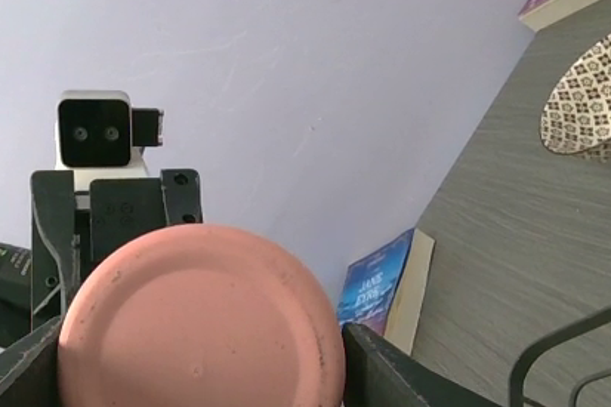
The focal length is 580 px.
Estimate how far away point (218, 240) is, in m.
0.122
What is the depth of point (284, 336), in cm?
11.9
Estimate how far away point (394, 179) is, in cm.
75.4
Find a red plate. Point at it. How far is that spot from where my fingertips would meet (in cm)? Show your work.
Where the fingertips would meet: pixel (213, 334), depth ≈ 14.9 cm
Red plate: pixel (200, 354), depth ≈ 11.9 cm
Forward = object depth - fingertip depth = 11.9 - 14.9 = -3.0 cm
Right of the fingertips ≈ -0.2 cm
Down from the fingertips ≈ 0.0 cm
Straight-line distance = √(forward² + right² + down²) = √((-3.0)² + (-0.2)² + 0.0²) = 3.0 cm
